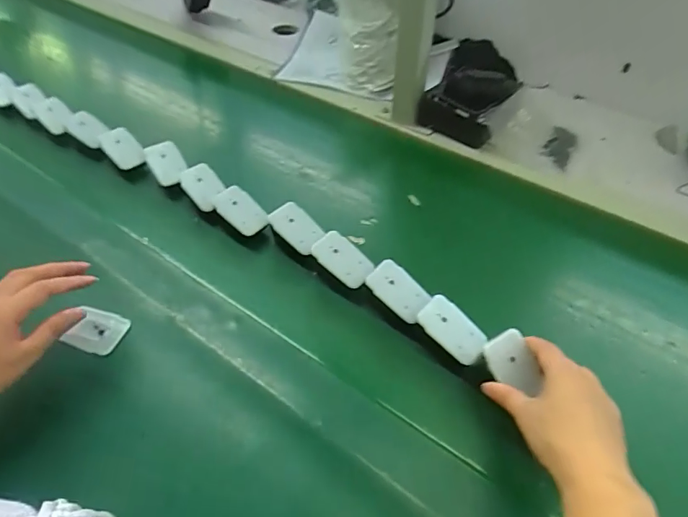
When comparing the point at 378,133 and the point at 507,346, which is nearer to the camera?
the point at 507,346

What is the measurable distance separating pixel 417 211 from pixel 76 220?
45.6 centimetres

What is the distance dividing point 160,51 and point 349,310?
2.070ft

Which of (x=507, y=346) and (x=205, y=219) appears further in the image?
(x=205, y=219)

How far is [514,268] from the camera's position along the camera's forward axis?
2.089 ft

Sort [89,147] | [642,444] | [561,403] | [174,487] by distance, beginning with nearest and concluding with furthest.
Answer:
1. [561,403]
2. [174,487]
3. [642,444]
4. [89,147]

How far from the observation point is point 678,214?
59.7cm

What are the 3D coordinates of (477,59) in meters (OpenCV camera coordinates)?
(0.223, -0.331, 0.755)

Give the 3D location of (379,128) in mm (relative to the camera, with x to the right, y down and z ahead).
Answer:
(56, -204, 708)

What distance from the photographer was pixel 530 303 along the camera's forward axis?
2.108ft

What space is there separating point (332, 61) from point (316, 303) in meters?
0.46

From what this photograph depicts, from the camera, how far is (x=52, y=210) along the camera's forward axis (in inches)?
22.74

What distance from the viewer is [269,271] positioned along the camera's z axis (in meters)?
0.54

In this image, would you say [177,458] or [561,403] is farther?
[177,458]

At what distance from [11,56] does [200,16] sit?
0.44 meters

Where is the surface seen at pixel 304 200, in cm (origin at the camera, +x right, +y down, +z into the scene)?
(-5.6, -8.3, 65.0)

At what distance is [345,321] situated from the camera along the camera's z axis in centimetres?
50.2

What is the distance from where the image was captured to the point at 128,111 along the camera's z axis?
93.3cm

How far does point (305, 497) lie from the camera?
373 millimetres

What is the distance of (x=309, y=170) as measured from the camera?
2.089 feet

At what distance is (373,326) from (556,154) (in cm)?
38.2

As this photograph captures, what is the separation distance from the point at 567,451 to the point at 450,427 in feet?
0.51

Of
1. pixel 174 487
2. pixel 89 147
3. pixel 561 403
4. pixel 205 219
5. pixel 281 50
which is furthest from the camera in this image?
pixel 281 50
